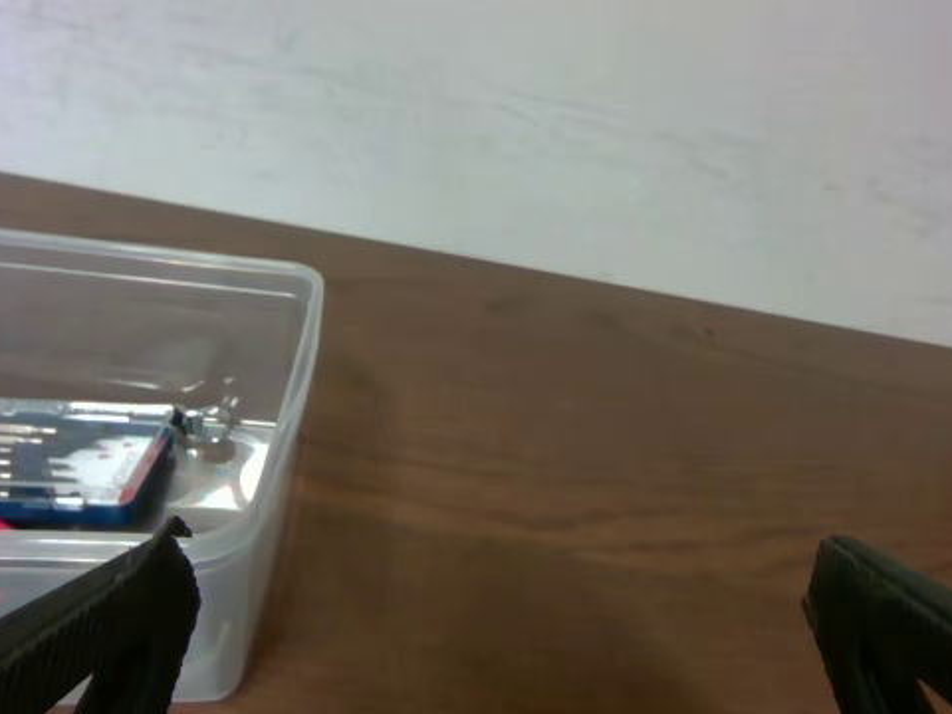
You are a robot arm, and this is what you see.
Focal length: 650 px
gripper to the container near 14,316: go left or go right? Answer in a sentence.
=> In this image, the container near 14,316 sits on the gripper's left.
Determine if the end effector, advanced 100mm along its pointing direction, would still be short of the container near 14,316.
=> Yes
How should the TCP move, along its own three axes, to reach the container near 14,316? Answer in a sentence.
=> The hand-frame displacement from the fingertips to the container near 14,316 is 247mm left, 47mm down and 231mm forward.
